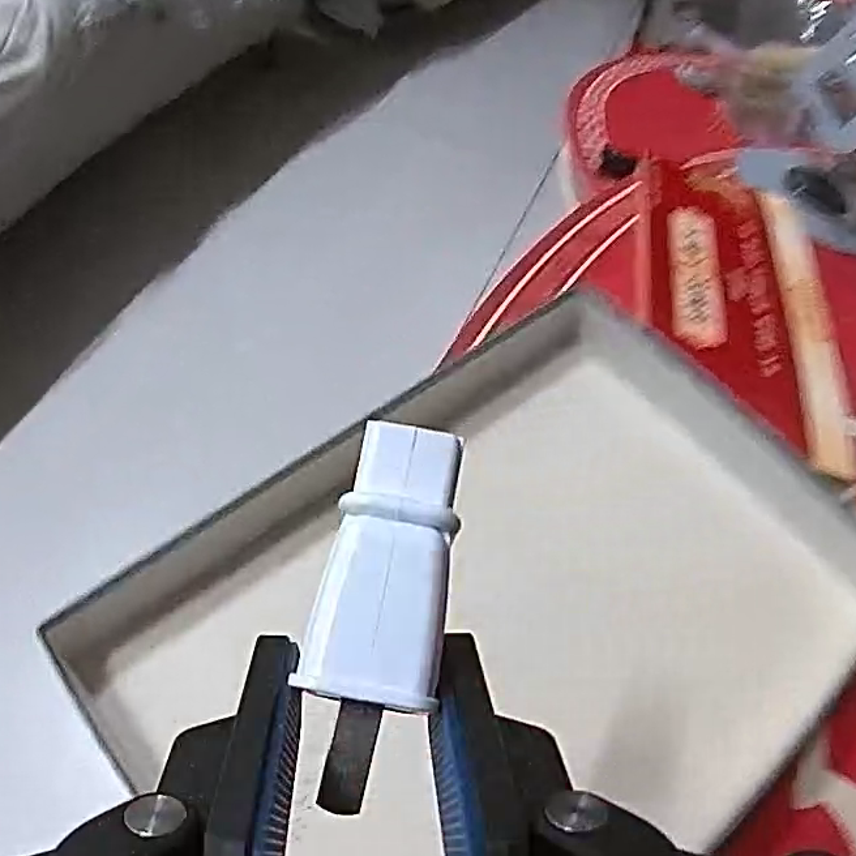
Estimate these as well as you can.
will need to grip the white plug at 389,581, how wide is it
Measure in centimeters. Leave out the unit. 1.6
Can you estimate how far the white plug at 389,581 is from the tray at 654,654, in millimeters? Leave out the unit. 238
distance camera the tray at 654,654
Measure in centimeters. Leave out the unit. 30.2
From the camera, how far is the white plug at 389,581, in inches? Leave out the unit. 4.0
